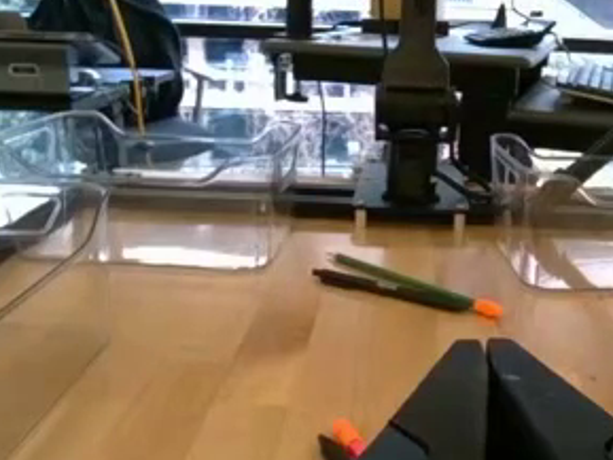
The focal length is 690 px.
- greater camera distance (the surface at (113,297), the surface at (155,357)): surface at (113,297)
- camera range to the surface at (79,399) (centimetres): 44.2
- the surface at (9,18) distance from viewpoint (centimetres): 219.8
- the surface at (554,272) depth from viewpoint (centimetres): 59.2
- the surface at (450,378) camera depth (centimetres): 8.7
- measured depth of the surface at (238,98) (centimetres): 327.2
